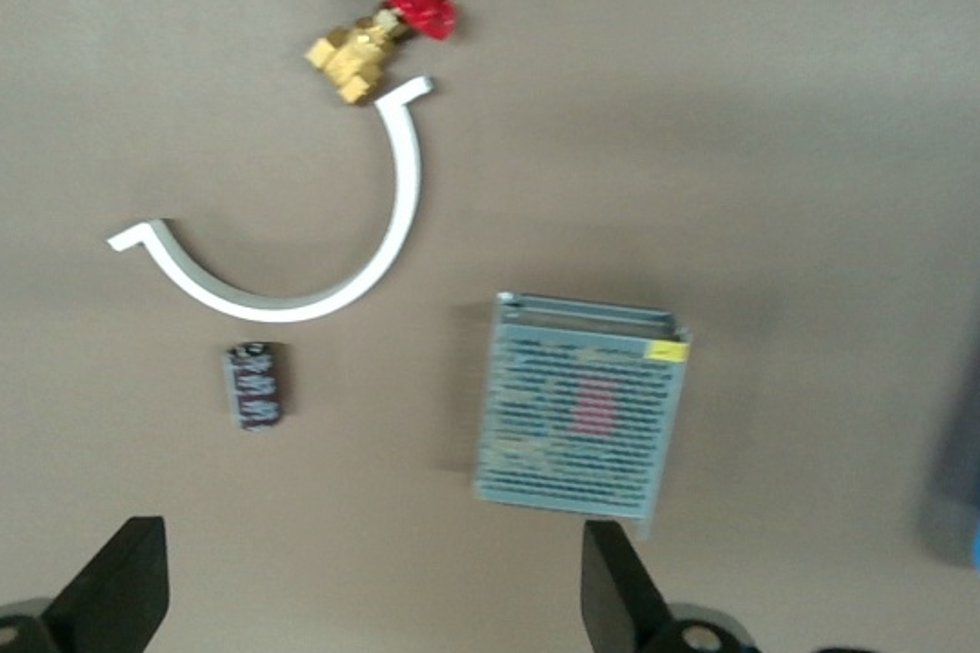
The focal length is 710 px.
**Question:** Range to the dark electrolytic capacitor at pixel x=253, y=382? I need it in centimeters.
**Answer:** About 41.1 cm

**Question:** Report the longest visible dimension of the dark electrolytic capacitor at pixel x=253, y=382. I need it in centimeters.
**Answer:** About 5.2 cm

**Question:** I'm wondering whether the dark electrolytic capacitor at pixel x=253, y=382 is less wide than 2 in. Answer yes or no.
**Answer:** Yes

